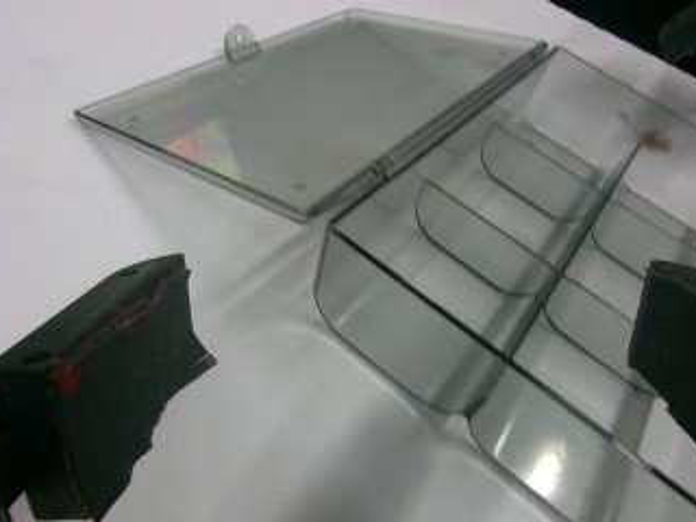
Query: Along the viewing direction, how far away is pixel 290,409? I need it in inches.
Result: It's 5.5 in away.
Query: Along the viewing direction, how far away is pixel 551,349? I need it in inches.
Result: It's 6.6 in away.
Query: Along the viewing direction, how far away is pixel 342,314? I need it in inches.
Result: It's 5.8 in away.
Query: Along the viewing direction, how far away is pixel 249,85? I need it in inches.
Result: It's 9.1 in away.
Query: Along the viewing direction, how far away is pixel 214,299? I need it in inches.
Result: It's 6.2 in away.
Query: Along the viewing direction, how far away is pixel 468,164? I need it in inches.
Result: It's 8.6 in away.
